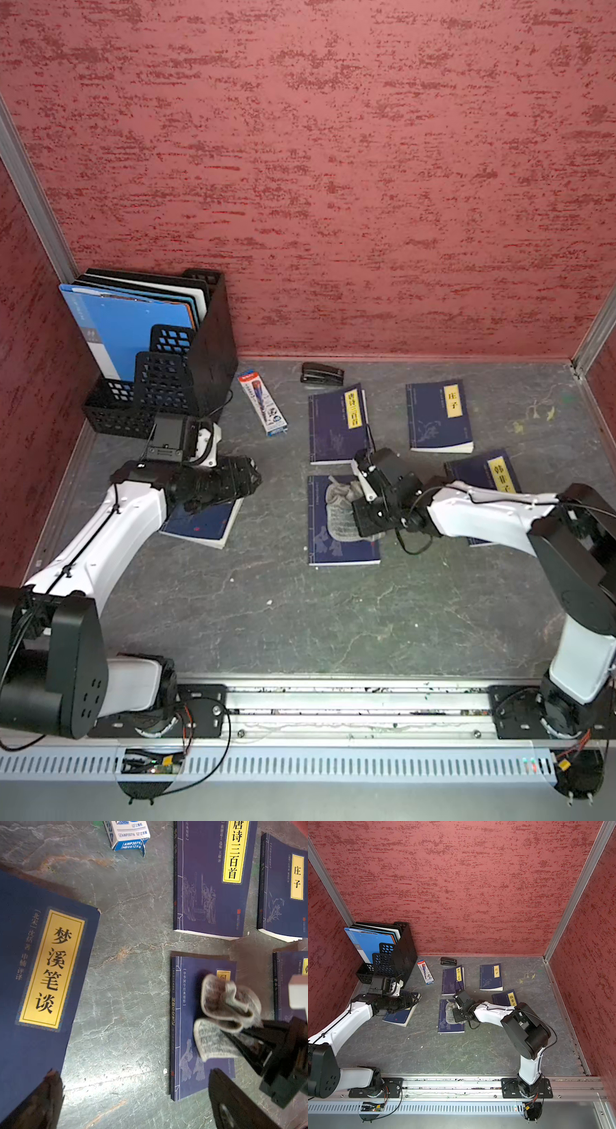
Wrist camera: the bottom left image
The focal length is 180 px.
fingertips—the blue book near column 182, row 1040 distance (cm)? Format: JSON
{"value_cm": 17.4}

How far is the fingertip position from the bunched grey cloth near column 224, row 1006 (cm)? Format: JSON
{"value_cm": 20.1}

